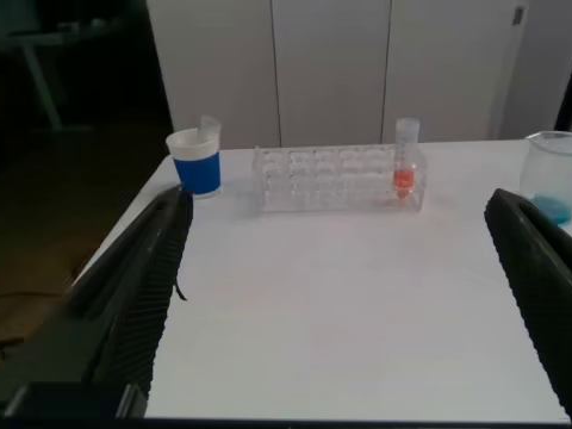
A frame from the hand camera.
the red tube at (405,167) depth from viewpoint - 51.6cm
farther target (point (236,266), point (373,104)) - Point (373,104)
3D dist point (435,129) to point (361,316) - 110.4cm
nearer of point (10,28) and point (361,316) - Point (361,316)
farther one between point (479,306) and point (435,129) - Point (435,129)
